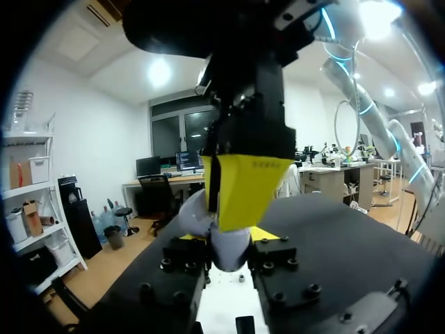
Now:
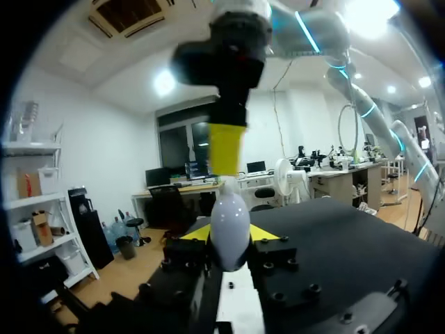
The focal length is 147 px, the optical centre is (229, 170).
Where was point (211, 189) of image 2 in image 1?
[201, 180]
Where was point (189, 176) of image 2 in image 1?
[179, 166]
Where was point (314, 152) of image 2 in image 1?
[307, 148]
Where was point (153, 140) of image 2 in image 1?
[145, 130]
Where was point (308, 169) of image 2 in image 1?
[299, 164]
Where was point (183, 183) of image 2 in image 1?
[173, 173]
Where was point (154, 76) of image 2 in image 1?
[150, 65]
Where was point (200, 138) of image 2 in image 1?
[192, 129]
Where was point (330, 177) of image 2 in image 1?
[322, 173]
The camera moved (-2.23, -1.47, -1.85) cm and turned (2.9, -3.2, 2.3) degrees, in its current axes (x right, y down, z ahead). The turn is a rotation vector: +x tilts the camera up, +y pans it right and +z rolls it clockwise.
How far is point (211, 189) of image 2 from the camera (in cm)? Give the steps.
Same point in image 1: (201, 180)
Lens distortion: small
Without the rotation = (201, 180) rotated by (-2.9, 3.2, -2.3) degrees = (210, 188)
Shift in x = 210 - 211 = -1 px, too small to triangulate
Depth ≈ 200.5 cm
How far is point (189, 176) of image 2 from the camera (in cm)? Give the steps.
Same point in image 1: (179, 166)
Lens distortion: small
Without the rotation = (179, 166) rotated by (-2.9, 3.2, -2.3) degrees = (188, 175)
Shift in x = 188 - 189 = -1 px, too small to triangulate
Depth ≈ 233.6 cm
